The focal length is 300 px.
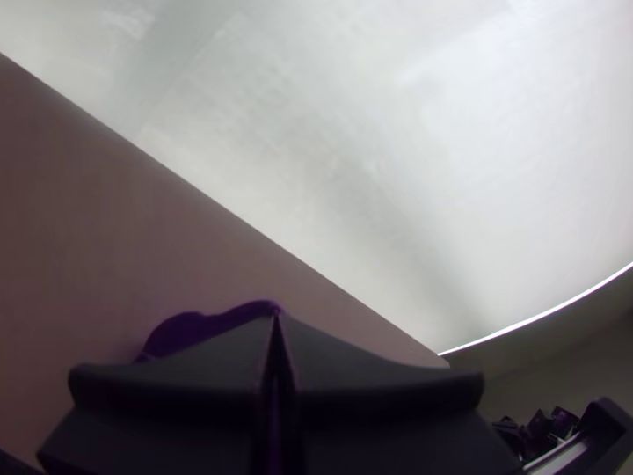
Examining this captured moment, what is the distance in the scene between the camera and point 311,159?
0.429m

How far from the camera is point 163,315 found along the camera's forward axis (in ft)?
0.718

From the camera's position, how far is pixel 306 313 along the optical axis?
373 millimetres

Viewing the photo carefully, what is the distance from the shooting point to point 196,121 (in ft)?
1.202

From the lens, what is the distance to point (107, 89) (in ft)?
0.996

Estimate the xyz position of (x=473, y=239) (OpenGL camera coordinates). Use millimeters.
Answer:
(332, -3, -578)

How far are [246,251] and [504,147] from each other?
1.405ft

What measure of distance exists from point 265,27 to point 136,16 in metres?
0.159

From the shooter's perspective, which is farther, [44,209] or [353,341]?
[353,341]

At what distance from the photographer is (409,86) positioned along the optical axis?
34.5 centimetres

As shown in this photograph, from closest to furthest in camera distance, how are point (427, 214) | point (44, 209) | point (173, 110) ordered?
point (44, 209)
point (173, 110)
point (427, 214)

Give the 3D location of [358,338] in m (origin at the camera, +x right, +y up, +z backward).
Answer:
(0.067, -0.154, -0.449)

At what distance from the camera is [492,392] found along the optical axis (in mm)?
1603

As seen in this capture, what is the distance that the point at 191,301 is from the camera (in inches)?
9.74

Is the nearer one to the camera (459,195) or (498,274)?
(459,195)

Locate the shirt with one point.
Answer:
(204, 327)

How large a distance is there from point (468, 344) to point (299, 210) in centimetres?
97.9

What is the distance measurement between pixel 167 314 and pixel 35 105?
242mm
